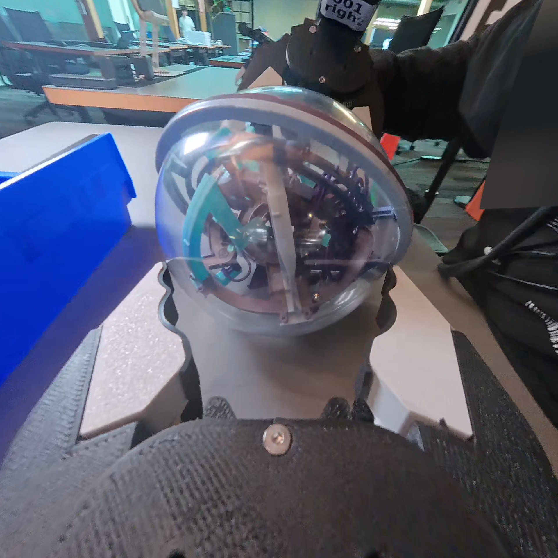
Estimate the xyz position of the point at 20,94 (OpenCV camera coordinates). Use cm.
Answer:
(-413.4, -295.2, 374.8)

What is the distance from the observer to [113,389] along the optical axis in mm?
63

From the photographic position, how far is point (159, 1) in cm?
90.0

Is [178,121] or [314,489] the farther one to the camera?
[178,121]

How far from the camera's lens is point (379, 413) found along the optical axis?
68mm

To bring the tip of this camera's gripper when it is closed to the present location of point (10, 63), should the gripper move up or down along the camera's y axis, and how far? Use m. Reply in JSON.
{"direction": "up", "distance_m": 2.323}

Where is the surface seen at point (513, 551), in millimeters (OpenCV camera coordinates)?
(40, 46, 40)

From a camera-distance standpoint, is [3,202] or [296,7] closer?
[3,202]

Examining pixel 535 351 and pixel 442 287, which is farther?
pixel 442 287

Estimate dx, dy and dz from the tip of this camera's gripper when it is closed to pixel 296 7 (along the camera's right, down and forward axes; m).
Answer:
(0.364, -5.604, 4.696)

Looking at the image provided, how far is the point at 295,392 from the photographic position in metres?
0.166

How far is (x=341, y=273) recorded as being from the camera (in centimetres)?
12.1

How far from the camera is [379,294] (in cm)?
23.8

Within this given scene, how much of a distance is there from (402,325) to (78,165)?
0.266 m

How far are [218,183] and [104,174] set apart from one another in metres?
0.203

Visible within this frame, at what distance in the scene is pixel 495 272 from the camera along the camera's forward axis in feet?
0.721

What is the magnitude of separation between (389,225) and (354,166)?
0.111ft

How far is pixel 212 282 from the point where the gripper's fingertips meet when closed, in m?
0.047

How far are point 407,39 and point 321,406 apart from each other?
4.256 ft

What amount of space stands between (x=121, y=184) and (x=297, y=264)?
10.22 inches

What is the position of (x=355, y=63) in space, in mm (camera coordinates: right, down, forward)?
(65, -182, 198)

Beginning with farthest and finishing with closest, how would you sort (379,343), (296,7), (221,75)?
(296,7) → (221,75) → (379,343)

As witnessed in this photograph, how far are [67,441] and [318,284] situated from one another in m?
0.103

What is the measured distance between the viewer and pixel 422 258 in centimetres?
28.5

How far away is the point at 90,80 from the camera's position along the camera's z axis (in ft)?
1.892

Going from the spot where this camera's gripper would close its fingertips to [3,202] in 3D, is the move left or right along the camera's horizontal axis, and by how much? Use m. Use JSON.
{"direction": "left", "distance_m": 0.167}

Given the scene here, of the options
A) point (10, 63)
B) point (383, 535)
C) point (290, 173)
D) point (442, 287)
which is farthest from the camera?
point (10, 63)
